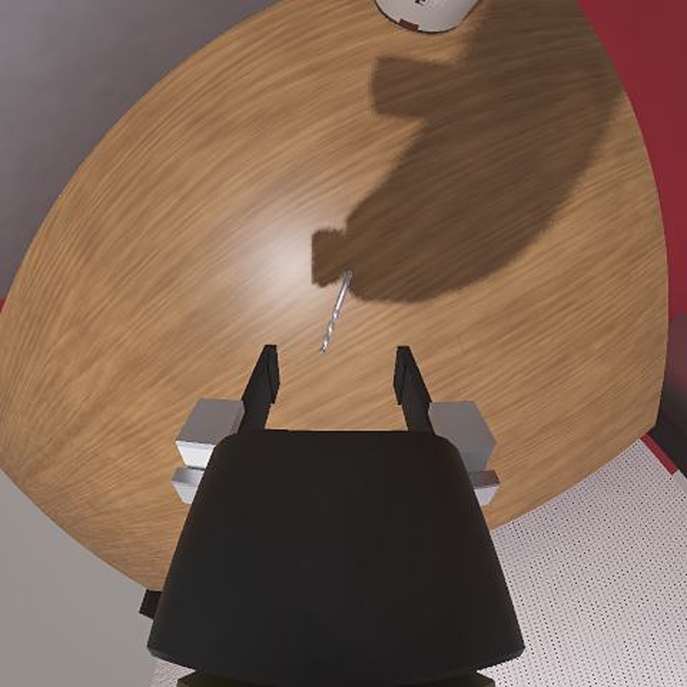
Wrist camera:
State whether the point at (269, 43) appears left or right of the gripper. left
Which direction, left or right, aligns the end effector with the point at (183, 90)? left
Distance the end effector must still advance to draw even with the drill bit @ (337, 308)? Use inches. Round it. around 4 inches
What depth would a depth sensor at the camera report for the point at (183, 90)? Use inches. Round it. around 6 inches
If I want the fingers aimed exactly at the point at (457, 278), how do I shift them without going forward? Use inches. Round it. right: 3 inches, then up: 1 inch
